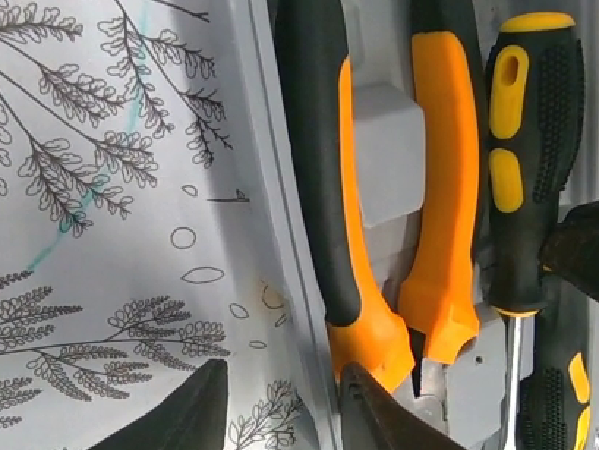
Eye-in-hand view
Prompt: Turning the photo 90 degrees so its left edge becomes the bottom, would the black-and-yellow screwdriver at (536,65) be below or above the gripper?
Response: above

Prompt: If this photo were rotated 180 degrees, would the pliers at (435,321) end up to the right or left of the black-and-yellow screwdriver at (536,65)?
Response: right

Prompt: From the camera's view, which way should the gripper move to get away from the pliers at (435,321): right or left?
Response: left

